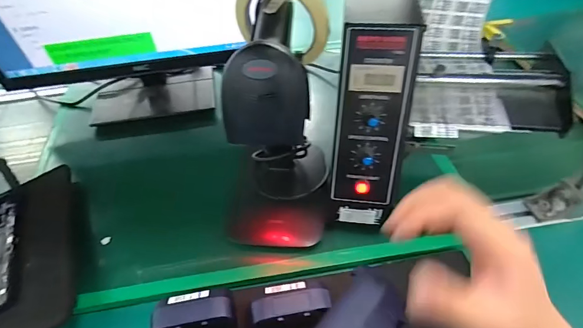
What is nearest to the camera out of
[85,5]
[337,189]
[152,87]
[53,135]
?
[337,189]

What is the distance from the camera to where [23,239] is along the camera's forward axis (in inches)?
16.26

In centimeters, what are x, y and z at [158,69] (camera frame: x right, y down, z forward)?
(-21.6, -15.0, 58.5)

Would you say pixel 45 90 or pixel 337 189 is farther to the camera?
pixel 45 90

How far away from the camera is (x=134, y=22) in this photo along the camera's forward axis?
529 mm

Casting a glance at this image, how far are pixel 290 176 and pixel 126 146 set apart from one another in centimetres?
26.5

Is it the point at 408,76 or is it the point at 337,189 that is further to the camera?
the point at 337,189

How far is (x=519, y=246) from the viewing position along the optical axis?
20.7cm

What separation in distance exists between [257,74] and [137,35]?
36.0cm

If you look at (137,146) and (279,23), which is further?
(137,146)

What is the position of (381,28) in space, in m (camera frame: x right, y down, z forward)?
(0.081, -0.123, 0.345)

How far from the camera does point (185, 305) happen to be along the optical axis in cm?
34.0

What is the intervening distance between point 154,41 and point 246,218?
30.8 cm

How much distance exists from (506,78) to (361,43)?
0.537 feet

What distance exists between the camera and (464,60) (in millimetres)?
411

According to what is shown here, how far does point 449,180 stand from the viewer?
23.4cm

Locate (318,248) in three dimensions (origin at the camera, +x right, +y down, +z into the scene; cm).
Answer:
(3.1, 10.3, 43.8)

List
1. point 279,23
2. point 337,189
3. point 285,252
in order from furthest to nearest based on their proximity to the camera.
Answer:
point 285,252
point 337,189
point 279,23

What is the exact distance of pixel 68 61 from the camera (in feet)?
1.784

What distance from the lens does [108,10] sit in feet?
1.661

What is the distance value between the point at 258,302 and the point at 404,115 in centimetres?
22.9

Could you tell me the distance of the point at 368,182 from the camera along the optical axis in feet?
1.286

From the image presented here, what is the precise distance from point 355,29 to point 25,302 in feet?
1.415
